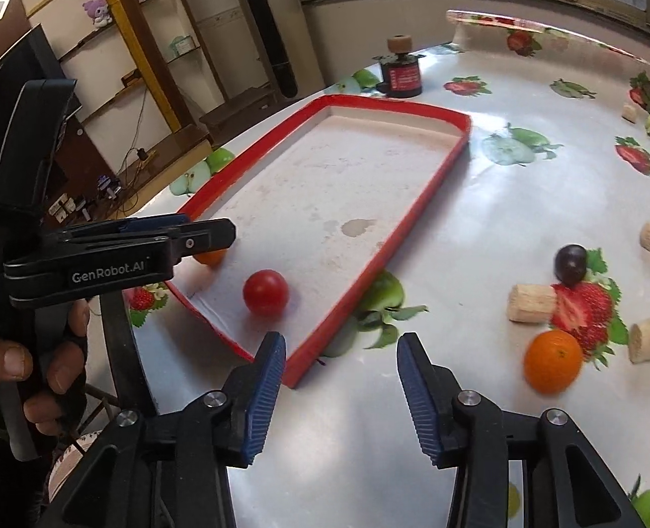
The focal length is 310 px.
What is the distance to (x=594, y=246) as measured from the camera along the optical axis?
0.570 feet

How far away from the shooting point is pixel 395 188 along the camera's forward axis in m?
0.264

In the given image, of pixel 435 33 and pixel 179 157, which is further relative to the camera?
pixel 179 157

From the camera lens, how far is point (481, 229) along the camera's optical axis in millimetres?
216

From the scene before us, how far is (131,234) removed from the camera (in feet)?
0.400

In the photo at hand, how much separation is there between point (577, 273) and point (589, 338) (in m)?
0.045

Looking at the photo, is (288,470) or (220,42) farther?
(220,42)

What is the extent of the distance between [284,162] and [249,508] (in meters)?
0.329

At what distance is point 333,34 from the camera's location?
1.621 meters

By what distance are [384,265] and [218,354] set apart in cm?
13.4

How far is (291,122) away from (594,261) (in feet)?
1.148

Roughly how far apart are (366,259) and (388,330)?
59 mm

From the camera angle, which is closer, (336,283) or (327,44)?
(336,283)

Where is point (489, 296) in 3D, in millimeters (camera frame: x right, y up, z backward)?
(107, -22, -182)

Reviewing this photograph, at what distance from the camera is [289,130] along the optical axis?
1.155 ft

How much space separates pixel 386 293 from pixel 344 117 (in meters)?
0.269

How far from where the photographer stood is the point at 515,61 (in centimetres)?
40.7

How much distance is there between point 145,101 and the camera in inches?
61.22

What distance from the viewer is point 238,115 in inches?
53.71

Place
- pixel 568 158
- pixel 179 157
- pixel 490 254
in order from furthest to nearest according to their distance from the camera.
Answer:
1. pixel 179 157
2. pixel 568 158
3. pixel 490 254

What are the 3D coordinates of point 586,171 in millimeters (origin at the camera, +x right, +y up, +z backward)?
(262, 93, -219)

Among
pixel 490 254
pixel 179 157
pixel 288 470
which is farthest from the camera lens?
pixel 179 157

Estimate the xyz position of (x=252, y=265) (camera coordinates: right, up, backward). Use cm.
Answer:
(-6.0, -0.1, -25.2)
